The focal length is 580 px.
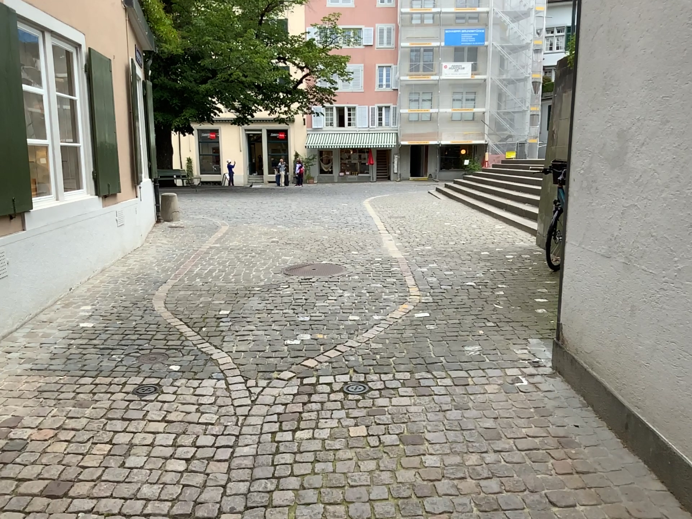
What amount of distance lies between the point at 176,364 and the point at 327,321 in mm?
1258

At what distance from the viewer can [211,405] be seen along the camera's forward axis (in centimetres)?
307

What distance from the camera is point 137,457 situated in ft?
8.44

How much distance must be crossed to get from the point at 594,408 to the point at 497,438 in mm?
583

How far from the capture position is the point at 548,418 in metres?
2.82

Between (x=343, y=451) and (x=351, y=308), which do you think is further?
(x=351, y=308)

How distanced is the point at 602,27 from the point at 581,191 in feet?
2.66

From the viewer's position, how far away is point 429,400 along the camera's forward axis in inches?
121

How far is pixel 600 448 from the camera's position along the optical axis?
255 cm

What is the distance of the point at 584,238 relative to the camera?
3.02m

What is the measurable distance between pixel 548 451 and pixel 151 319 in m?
3.10

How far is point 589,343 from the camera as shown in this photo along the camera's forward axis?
2982 mm

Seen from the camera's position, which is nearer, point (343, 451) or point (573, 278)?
point (343, 451)

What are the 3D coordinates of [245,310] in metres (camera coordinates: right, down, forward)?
(-0.76, 0.41, 4.67)

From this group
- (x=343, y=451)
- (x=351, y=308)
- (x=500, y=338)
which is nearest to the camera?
(x=343, y=451)

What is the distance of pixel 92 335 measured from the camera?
161 inches

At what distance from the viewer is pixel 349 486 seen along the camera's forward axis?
7.69 feet

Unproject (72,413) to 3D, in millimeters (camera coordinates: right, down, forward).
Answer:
(-1364, 785, 2938)

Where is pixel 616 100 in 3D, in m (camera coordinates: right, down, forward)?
(1.29, -0.75, 2.70)

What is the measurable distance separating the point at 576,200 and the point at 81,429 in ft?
9.13

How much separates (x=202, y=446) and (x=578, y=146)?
243cm

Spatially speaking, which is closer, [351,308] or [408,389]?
[408,389]

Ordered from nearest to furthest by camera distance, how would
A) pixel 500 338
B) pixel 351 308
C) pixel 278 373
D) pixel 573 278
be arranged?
pixel 573 278, pixel 278 373, pixel 500 338, pixel 351 308
